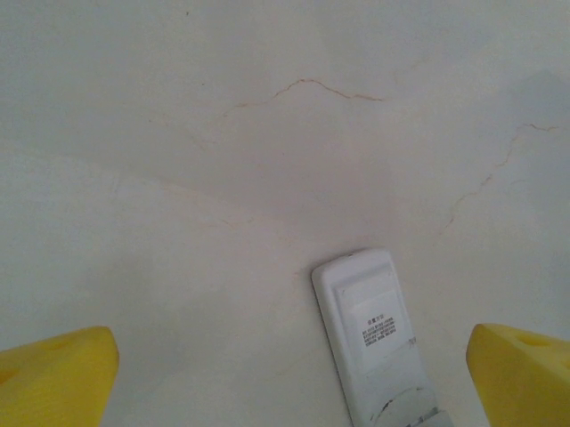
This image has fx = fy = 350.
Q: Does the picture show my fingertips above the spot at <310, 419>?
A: yes
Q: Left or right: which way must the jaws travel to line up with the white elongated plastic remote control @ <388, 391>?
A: right
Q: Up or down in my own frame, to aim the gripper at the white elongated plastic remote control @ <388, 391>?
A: down
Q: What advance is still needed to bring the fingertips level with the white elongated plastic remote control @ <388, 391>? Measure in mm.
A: 72
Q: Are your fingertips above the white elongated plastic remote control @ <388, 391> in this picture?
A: yes
